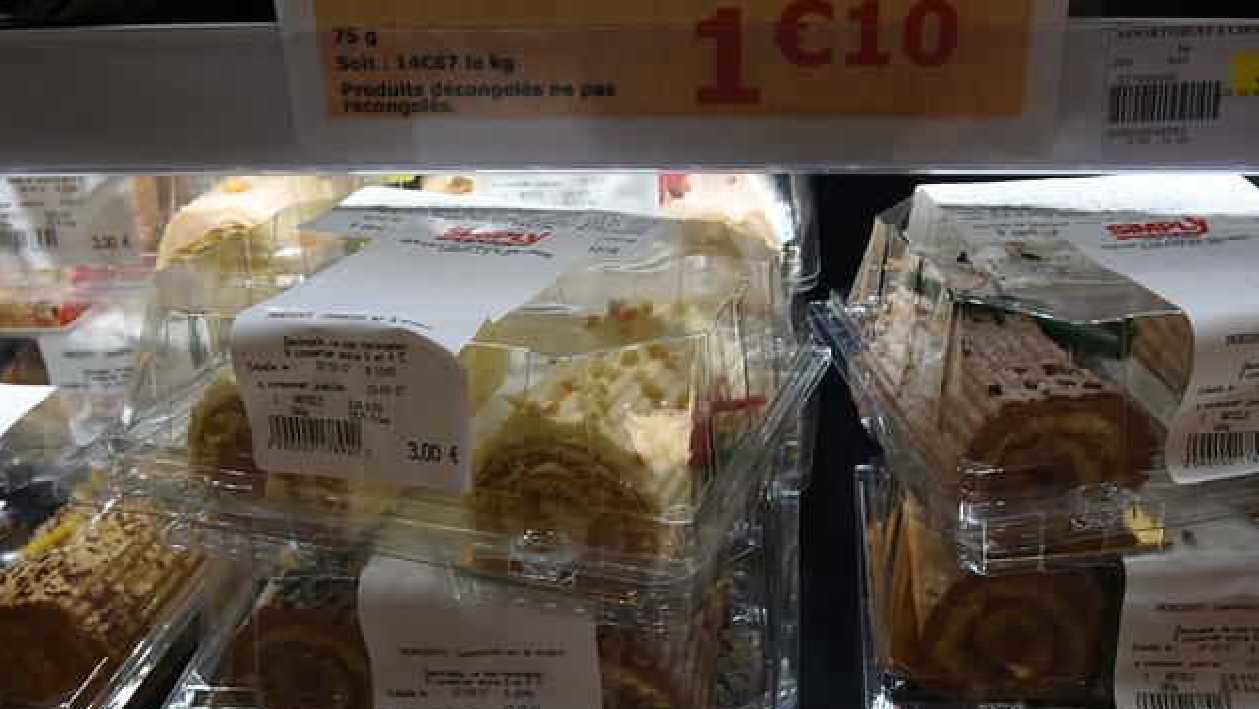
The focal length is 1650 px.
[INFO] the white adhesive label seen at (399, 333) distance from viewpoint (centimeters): 43.6
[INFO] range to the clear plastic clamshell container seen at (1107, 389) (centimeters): 46.6
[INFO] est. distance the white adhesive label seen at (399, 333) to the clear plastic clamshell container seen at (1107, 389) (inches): 7.8
